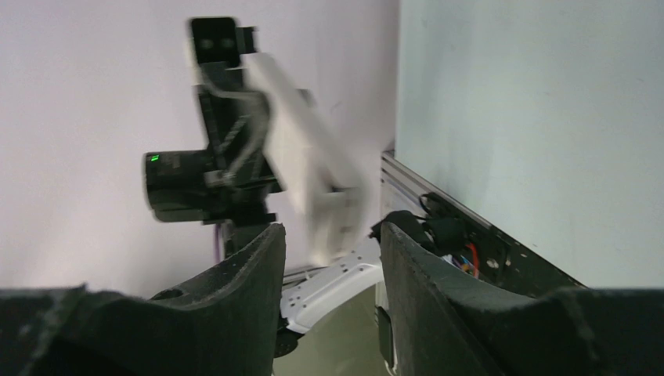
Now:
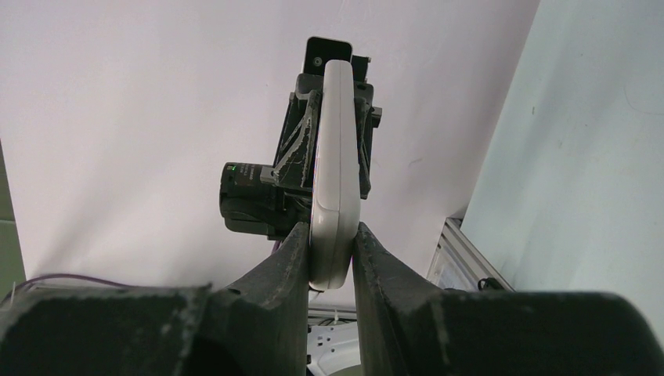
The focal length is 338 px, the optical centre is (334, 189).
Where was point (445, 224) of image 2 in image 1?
[382, 158]
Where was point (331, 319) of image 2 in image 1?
[303, 280]
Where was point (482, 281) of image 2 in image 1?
[423, 197]
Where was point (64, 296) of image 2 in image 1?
on the gripper
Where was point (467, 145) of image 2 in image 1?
[380, 77]
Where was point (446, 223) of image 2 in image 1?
[383, 157]
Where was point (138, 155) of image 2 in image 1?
[45, 178]
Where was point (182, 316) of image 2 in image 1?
on the gripper
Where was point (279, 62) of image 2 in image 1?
[163, 39]
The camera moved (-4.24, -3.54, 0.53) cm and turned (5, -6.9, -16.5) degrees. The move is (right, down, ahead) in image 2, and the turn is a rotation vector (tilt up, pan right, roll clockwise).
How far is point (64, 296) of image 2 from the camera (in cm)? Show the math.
In image 1: it moves with the camera, so can't triangulate
Depth ≈ 3.5 cm
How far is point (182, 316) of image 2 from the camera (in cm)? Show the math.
In image 1: it moves with the camera, so can't triangulate
Depth ≈ 3.3 cm
